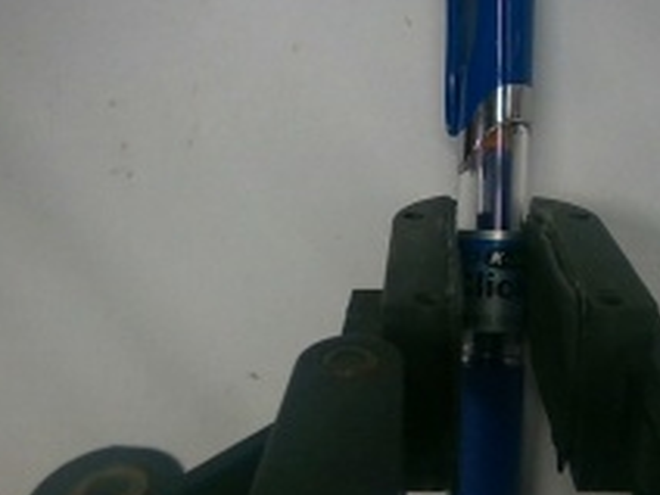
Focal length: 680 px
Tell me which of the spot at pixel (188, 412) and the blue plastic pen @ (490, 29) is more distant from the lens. The spot at pixel (188, 412)
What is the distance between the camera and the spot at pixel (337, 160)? 12.4 centimetres
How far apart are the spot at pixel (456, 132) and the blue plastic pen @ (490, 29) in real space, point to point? 1.6 centimetres
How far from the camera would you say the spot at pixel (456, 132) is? 9.8 centimetres
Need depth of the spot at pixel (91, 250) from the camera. 14.8 centimetres
